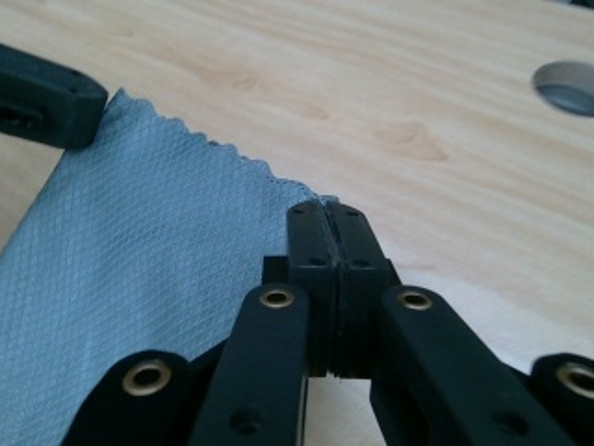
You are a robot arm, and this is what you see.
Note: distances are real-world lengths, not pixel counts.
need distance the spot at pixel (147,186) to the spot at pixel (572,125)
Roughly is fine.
22 centimeters.

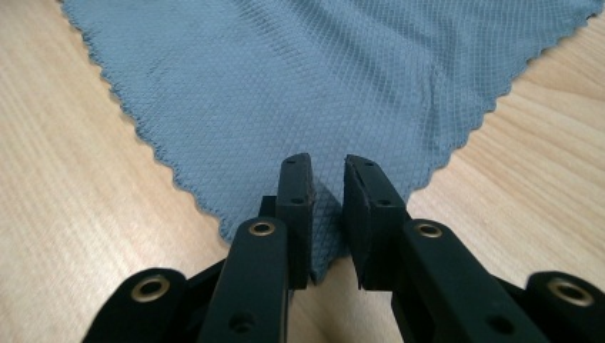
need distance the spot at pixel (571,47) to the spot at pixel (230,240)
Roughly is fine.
19 centimeters.

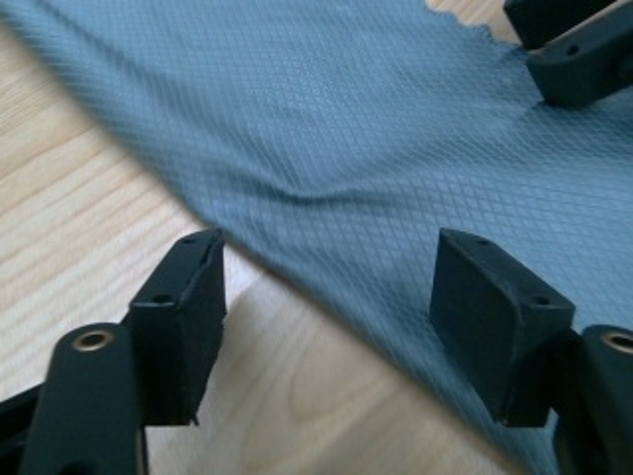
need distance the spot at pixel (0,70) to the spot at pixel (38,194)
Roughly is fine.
6 centimeters.

